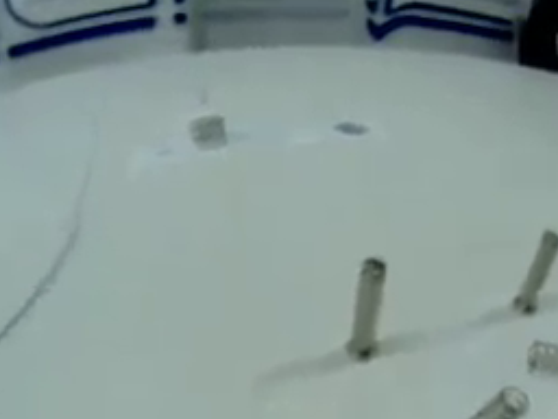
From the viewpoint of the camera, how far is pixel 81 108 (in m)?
0.668

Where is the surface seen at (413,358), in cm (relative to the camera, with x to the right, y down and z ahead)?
(7.3, 8.1, 23.6)

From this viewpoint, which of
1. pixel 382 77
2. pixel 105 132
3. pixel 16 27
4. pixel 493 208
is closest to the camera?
pixel 493 208

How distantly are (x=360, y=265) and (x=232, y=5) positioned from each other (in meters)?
0.878

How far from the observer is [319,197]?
15.50 inches

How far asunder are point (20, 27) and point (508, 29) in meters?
2.542

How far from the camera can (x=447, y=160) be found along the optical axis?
1.580ft

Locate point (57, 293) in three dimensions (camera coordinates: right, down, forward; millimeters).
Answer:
(-153, 48, 290)

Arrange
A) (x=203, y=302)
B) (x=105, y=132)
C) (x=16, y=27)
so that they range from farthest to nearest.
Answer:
1. (x=16, y=27)
2. (x=105, y=132)
3. (x=203, y=302)

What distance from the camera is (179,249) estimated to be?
1.075ft

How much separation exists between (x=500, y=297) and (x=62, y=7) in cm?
213.7

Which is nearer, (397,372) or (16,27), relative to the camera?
(397,372)

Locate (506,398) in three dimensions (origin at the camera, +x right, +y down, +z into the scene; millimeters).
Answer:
(115, 92, 199)

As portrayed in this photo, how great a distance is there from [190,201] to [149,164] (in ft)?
0.326

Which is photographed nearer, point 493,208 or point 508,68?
point 493,208

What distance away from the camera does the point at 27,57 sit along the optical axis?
6.039ft

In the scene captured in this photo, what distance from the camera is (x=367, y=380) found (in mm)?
224

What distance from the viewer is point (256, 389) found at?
220mm

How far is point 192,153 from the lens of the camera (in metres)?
0.479

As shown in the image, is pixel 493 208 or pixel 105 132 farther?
pixel 105 132

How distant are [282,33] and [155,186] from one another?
30.24 inches

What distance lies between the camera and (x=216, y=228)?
0.352 m

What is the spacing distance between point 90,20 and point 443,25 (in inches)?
69.25
